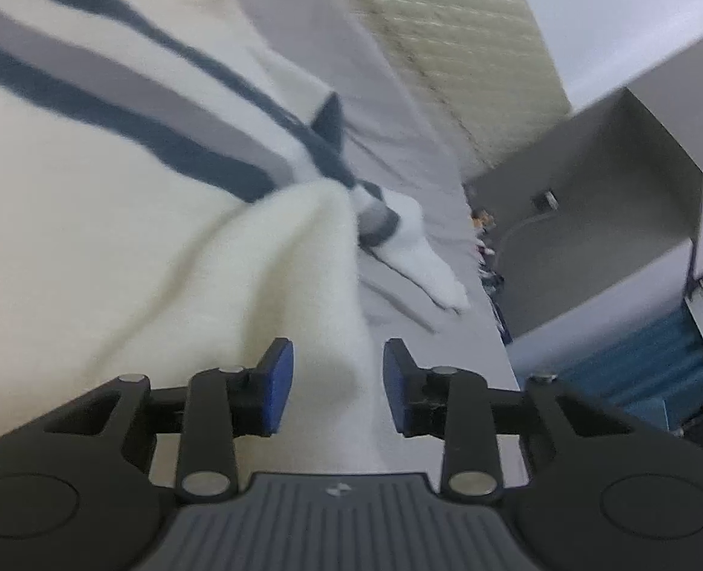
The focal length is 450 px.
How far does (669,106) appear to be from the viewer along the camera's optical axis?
1.064 meters

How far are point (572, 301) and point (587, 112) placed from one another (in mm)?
605

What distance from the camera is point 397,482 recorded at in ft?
0.212

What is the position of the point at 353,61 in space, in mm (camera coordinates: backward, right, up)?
(-686, 4, 365)

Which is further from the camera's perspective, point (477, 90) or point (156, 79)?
point (477, 90)

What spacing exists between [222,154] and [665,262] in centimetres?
150.0

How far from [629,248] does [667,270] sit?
19.9 cm

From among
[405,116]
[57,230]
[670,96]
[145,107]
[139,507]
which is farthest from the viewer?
[670,96]

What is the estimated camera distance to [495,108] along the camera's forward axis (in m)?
1.144

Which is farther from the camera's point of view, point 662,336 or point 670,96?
point 662,336

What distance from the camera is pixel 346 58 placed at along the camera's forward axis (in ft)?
2.216

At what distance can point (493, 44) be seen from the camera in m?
0.993

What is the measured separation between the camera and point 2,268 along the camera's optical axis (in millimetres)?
142

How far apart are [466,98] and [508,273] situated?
65.3 cm

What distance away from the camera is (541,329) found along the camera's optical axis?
141.9 centimetres

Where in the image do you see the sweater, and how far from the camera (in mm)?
[39,118], 182 mm

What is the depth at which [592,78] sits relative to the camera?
3.824ft

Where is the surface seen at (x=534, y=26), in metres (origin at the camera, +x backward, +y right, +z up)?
(-0.965, 0.473, 0.651)
